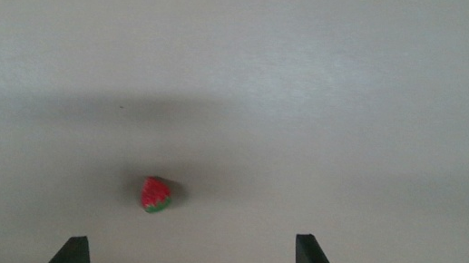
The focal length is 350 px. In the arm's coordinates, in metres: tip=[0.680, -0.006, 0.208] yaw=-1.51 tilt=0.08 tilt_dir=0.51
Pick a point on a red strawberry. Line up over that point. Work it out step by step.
Red strawberry: pixel (156, 198)
Where the gripper would land: (211, 159)
Error right in the image ≈ -0.059 m
Error up in the image ≈ -0.037 m
Image right, in the arm's axes = (cos(yaw), sin(yaw)) = (cos(-1.51), sin(-1.51)) = (0.061, -0.998)
Image up, in the arm's axes = (-sin(yaw), cos(yaw)) = (0.998, 0.061)
Move = error right × image right + error up × image up = -0.059 × (0.061, -0.998) + (-0.037) × (0.998, 0.061) = (-0.041, 0.057) m
Goal = tip + move = (0.680, -0.006) + (-0.041, 0.057) = (0.639, 0.051) m
Distance to move = √((-0.041)² + 0.057²) = 0.070 m
Lined up already (within 0.02 m)? 0.070 ≥ 0.02, so no
